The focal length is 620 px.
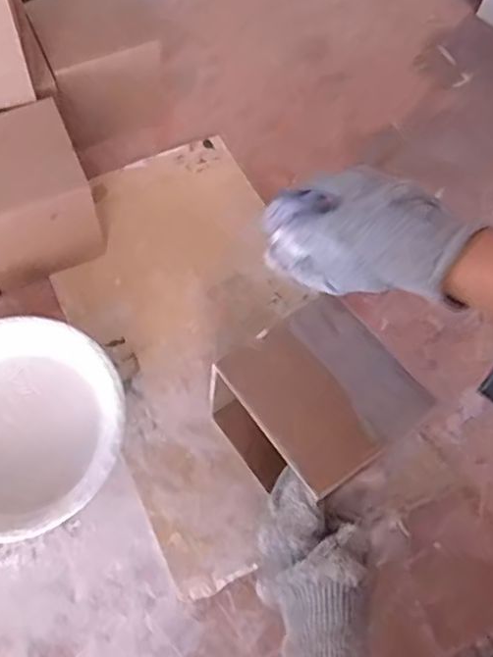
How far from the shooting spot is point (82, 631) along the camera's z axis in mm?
452

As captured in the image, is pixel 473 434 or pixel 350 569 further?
pixel 473 434

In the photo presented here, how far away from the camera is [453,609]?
19.53 inches

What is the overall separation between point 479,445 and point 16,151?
18.19 inches

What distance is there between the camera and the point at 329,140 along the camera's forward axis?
2.296 ft

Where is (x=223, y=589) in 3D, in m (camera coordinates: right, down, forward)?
(-0.020, 0.193, 0.476)

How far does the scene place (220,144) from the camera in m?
0.664

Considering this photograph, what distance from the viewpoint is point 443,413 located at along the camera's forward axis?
55.2cm

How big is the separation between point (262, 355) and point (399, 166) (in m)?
0.366

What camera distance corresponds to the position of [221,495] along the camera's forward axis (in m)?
0.501

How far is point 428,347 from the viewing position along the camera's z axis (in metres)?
0.586

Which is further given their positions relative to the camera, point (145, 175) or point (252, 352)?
point (145, 175)

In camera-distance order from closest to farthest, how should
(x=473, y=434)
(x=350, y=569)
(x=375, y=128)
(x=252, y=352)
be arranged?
(x=350, y=569), (x=252, y=352), (x=473, y=434), (x=375, y=128)

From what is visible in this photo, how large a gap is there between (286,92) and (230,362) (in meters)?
0.430

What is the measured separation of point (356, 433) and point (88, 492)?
19.2 cm

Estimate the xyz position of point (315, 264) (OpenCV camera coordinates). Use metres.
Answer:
(0.046, -0.046, 0.441)

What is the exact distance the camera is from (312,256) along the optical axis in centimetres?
43.5

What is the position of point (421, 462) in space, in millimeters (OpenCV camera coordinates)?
(137, 106, 530)

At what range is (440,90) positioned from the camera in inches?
29.27

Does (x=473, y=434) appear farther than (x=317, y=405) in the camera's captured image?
Yes

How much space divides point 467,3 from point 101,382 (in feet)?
2.260

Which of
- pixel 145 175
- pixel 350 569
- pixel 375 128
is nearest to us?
pixel 350 569

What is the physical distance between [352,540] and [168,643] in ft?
0.541
